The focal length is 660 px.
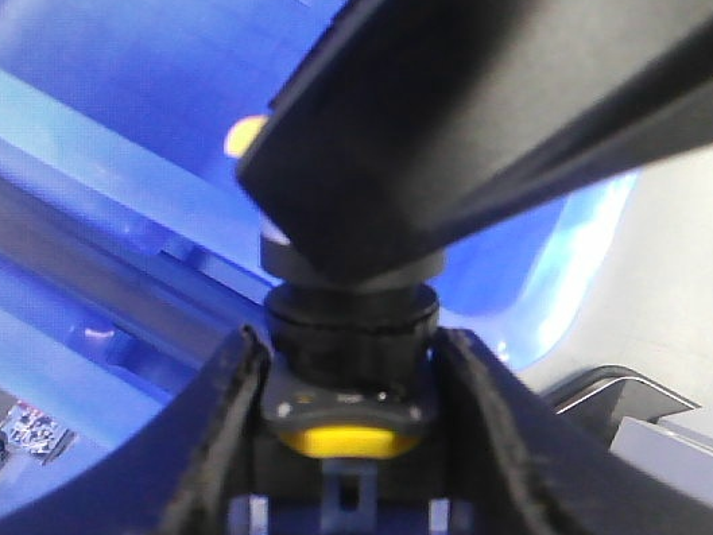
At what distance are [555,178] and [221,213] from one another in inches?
4.48

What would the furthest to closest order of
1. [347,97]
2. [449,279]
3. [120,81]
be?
[120,81], [449,279], [347,97]

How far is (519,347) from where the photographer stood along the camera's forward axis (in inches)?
7.16

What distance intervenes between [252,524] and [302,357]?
0.092 feet

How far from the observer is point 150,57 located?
0.343m

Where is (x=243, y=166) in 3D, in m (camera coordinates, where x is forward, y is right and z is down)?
(0.104, -0.018, -0.016)

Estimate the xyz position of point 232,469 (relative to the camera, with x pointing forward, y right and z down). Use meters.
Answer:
(0.093, -0.017, 0.028)

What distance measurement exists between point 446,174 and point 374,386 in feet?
0.128

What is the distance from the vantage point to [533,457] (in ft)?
0.265

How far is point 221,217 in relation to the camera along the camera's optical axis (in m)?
0.180

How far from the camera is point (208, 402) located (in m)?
0.096

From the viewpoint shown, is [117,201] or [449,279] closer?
[117,201]

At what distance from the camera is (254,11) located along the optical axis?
1.154 ft

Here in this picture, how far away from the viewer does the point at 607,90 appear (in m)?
0.077

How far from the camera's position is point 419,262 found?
0.341 feet

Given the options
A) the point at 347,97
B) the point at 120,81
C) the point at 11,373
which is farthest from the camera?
the point at 120,81

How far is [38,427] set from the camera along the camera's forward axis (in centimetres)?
28.5

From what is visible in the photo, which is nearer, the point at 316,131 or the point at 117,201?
the point at 316,131

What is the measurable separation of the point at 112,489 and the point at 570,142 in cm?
6.5

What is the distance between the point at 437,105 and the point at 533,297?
114 mm

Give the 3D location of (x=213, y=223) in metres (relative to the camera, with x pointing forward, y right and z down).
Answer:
(0.180, -0.039, -0.012)

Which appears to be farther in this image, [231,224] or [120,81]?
[120,81]
